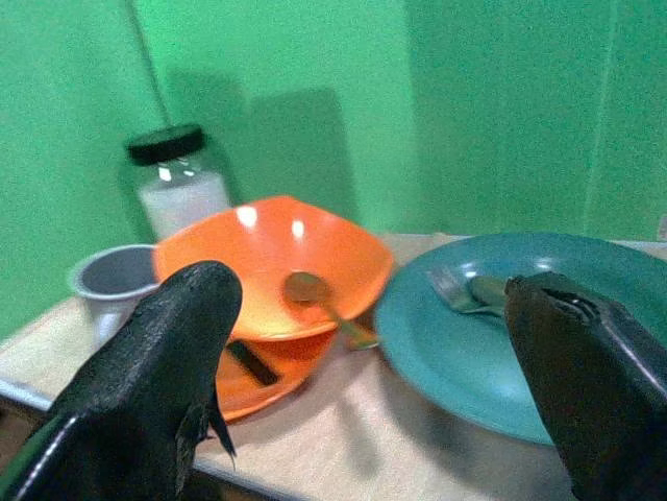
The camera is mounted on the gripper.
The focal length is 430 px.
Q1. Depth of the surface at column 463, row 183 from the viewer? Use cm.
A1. 44.4 cm

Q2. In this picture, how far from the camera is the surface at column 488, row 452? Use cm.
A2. 24.1 cm

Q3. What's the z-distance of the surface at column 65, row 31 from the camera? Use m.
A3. 0.463 m

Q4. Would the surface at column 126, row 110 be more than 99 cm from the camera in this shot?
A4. Nope

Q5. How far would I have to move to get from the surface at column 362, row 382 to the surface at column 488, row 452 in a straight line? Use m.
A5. 0.094 m

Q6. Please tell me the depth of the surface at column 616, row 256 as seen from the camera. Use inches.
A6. 13.5 in

